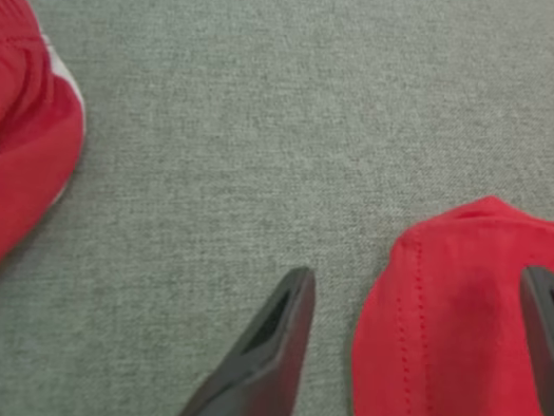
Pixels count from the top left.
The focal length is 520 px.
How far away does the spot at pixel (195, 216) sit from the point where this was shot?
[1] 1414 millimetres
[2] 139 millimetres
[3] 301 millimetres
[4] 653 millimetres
2

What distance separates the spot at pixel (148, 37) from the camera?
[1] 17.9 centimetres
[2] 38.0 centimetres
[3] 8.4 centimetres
1

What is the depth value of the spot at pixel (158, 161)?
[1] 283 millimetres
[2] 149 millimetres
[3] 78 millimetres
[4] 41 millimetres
2

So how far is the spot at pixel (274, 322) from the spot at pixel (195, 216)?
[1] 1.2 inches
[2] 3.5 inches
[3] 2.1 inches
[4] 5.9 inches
3

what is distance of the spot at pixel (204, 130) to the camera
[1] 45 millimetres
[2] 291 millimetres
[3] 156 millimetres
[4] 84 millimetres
3

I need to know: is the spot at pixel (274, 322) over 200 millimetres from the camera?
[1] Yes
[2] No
2

